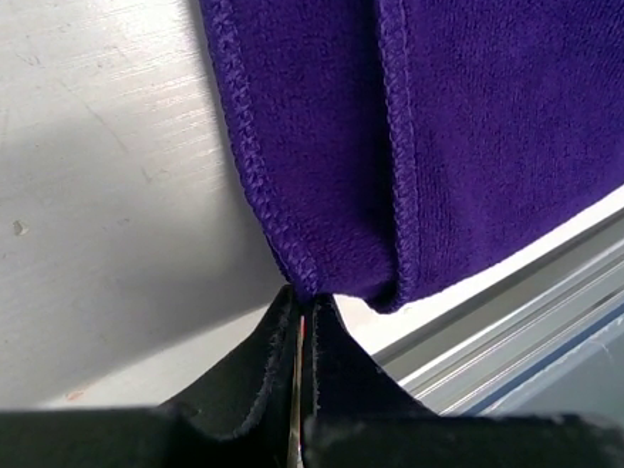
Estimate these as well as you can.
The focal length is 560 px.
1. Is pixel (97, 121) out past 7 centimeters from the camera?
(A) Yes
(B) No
(A)
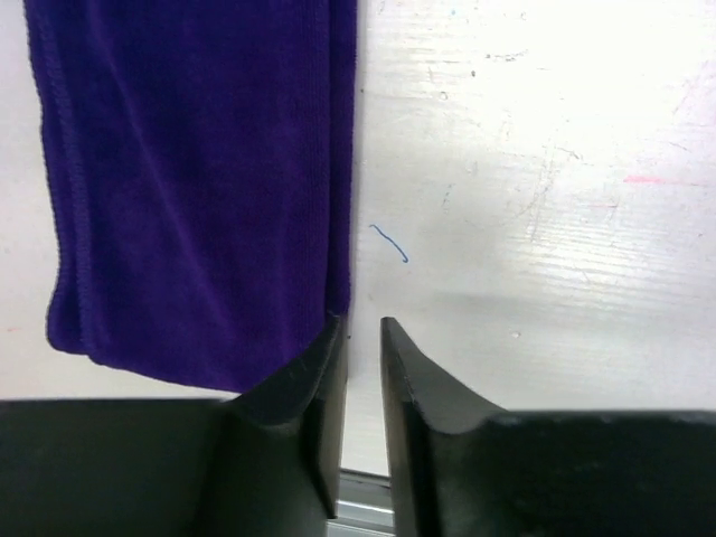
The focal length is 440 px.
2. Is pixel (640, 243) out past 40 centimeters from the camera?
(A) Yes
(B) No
(B)
